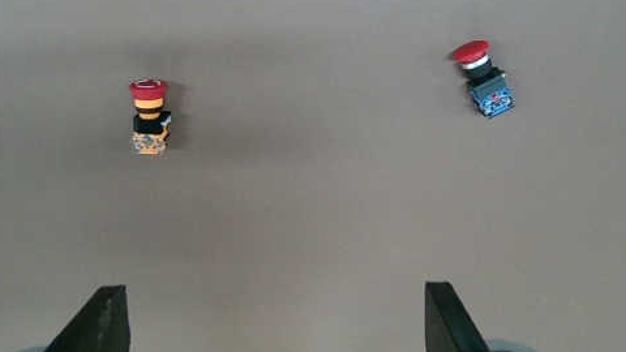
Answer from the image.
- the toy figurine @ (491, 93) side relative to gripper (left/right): right
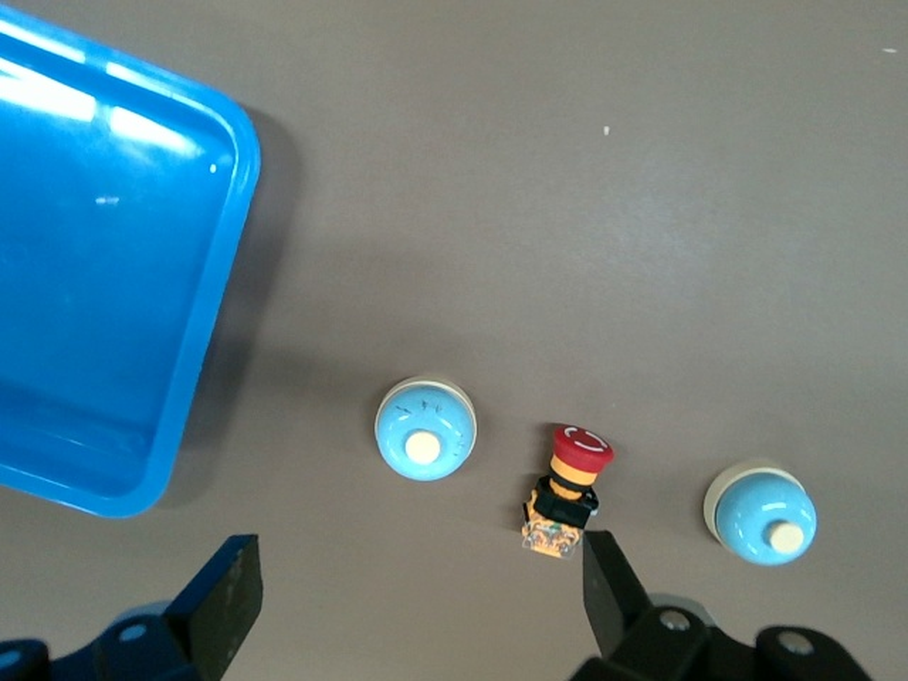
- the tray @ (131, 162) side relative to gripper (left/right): left
